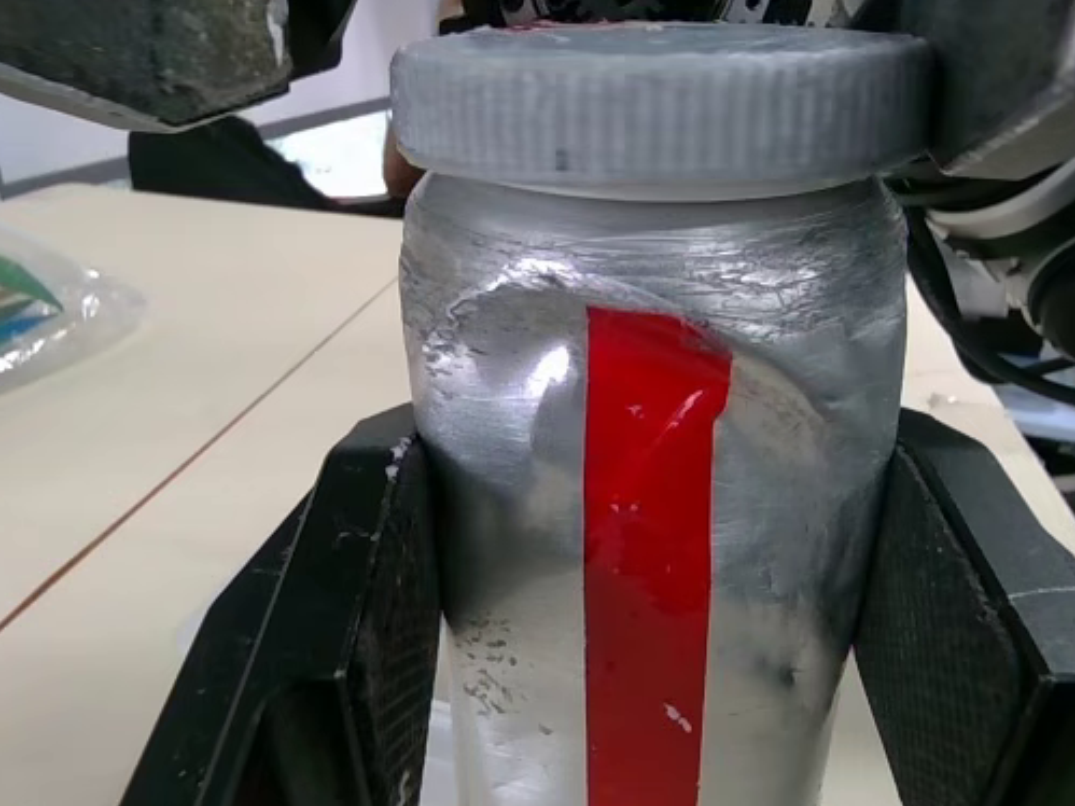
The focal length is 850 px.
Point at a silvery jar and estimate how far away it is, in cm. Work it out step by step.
Position in the image: (651, 546)
Endpoints: (429, 447), (890, 447)
Span in the image = 890 - 429 = 461 px
Actual span ≈ 4.2 cm
Distance = focal length * actual span / span in the image = 850 * 4.2 / 461 = 7.7 cm
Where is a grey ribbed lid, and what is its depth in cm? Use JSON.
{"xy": [664, 104], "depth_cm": 6.0}
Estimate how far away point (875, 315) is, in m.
0.071
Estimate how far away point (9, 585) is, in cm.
28.3
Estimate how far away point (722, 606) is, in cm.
7.5
